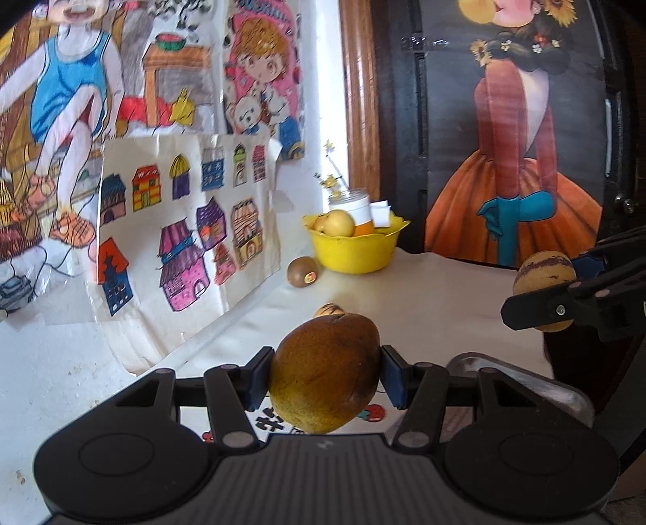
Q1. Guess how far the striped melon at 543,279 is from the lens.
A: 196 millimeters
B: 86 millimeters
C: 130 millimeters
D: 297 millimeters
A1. C

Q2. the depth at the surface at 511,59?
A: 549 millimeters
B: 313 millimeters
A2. A

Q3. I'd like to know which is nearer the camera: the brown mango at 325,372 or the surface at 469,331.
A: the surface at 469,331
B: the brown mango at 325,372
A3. B

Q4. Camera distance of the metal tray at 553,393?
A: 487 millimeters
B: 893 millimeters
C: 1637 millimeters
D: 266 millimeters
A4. D

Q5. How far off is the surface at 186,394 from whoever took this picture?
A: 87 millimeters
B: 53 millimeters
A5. A

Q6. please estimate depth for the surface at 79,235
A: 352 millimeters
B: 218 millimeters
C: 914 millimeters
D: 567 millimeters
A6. B

